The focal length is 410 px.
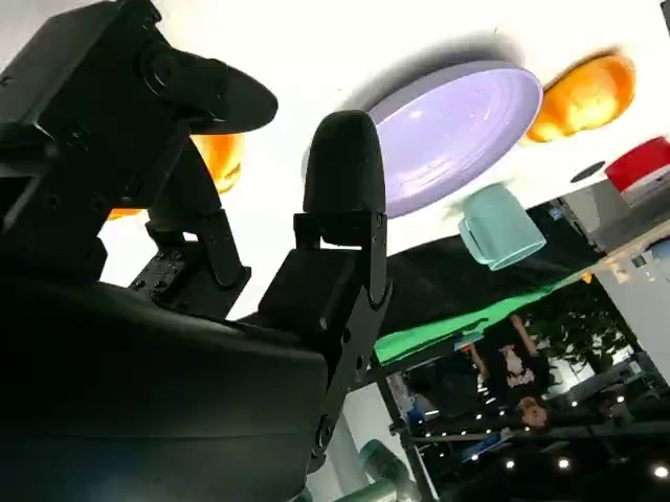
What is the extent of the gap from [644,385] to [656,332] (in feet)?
8.248

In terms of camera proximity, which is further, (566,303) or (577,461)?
(577,461)

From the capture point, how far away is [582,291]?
3.526 metres

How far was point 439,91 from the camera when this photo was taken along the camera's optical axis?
0.294 m

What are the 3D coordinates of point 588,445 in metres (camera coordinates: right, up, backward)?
(2.622, -1.973, -4.200)

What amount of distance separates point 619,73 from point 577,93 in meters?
0.033

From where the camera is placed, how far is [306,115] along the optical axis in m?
0.257

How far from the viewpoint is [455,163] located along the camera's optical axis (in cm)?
39.6

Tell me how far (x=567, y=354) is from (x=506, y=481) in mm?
1853

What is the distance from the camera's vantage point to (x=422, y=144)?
14.13 inches

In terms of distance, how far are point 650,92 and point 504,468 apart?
197.09 inches

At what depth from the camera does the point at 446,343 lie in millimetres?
1392

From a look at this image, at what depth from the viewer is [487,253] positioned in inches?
20.26

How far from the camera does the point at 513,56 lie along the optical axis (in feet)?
0.955

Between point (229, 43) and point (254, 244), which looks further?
point (254, 244)

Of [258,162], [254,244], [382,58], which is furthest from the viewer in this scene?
[254,244]

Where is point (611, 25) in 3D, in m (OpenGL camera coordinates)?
(0.209, 0.174, -0.307)

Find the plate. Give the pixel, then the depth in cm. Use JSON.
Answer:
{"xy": [461, 126], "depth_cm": 35.2}
